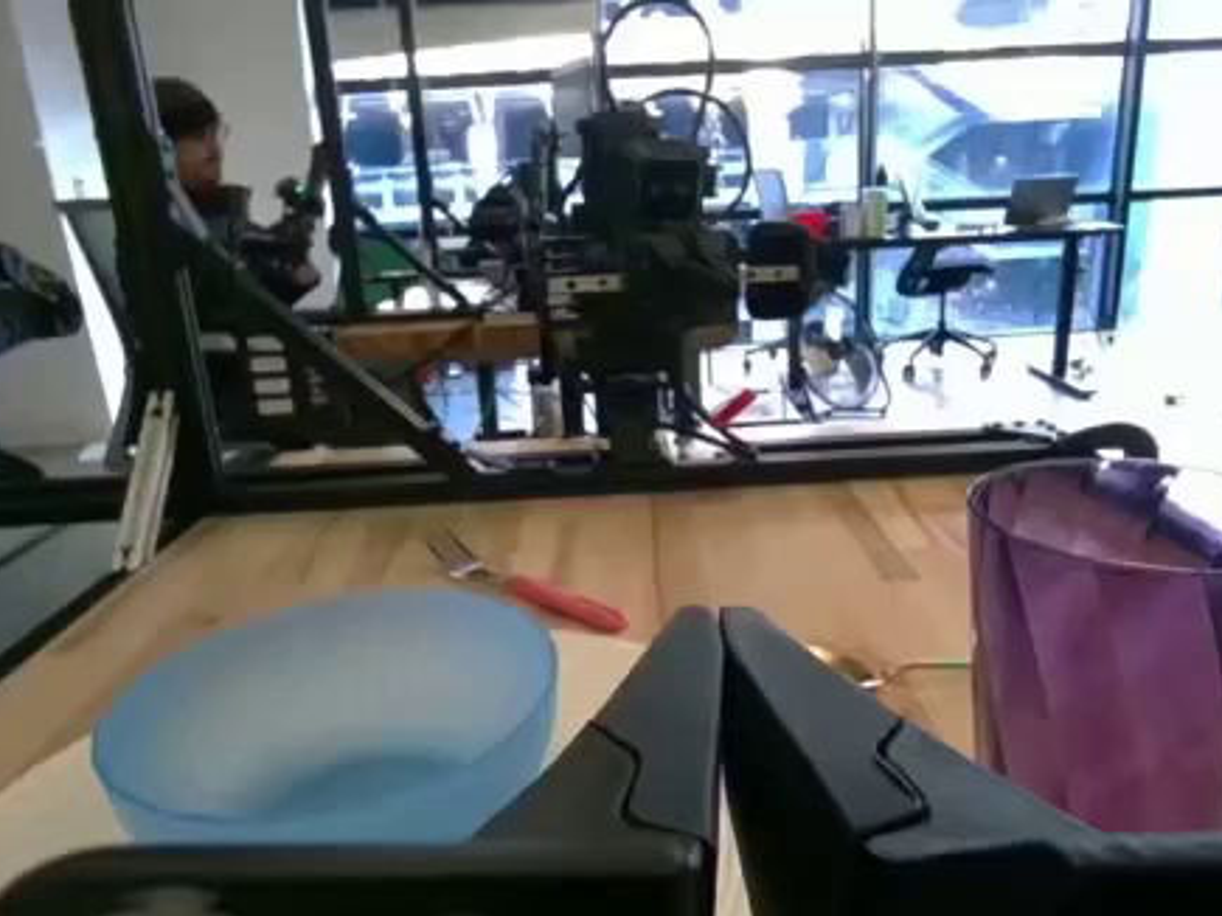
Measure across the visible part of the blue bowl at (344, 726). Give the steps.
True size: about 16.8 cm
Edges: (105, 716), (552, 716)
Size in pixels = 552 - 105 = 447 px
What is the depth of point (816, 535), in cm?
65.7
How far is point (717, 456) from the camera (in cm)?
77.5
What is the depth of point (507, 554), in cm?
65.0
